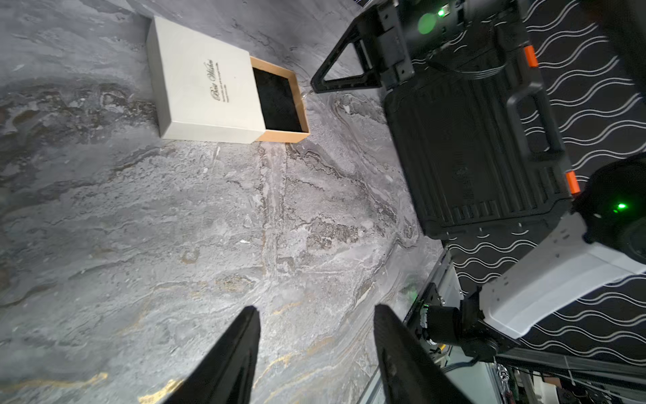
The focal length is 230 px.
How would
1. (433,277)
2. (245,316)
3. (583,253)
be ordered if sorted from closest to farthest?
1. (245,316)
2. (583,253)
3. (433,277)

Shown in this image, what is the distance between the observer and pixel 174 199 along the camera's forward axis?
0.203 m

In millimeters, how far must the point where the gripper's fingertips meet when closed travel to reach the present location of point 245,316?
30

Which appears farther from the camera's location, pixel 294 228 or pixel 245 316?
pixel 294 228

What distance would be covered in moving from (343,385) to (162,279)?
25.4cm

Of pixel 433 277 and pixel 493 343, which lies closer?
pixel 493 343

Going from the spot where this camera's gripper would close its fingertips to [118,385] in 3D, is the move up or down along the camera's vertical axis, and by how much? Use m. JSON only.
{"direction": "down", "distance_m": 0.073}

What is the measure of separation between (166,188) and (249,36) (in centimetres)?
23.1

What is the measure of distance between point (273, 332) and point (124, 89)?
0.843 feet

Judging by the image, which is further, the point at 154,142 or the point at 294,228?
the point at 294,228

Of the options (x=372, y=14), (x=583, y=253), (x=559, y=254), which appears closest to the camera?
(x=372, y=14)

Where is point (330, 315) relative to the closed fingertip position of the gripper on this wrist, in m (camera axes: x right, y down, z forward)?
(0.017, 0.105, 0.206)

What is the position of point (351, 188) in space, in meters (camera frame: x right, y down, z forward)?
(0.059, -0.006, 0.405)

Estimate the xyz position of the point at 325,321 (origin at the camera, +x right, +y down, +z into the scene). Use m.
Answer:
(0.009, 0.158, 0.293)

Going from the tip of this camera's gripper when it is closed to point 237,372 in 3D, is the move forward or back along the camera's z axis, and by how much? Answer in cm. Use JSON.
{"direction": "back", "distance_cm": 2.0}

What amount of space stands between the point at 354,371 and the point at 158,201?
1.024ft

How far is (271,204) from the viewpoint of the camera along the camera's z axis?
275mm

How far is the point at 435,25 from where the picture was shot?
227mm

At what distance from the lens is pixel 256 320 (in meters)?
0.095

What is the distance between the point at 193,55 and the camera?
0.687ft

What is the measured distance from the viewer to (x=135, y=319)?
0.547 feet

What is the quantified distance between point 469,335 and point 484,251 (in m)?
0.332

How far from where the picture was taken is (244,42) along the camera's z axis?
0.303m

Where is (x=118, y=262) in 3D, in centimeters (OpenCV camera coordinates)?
(-14.8, 5.0, 16.7)

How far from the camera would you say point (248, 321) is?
83 mm

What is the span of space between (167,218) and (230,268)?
0.072 metres

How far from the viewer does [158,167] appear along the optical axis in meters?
0.199
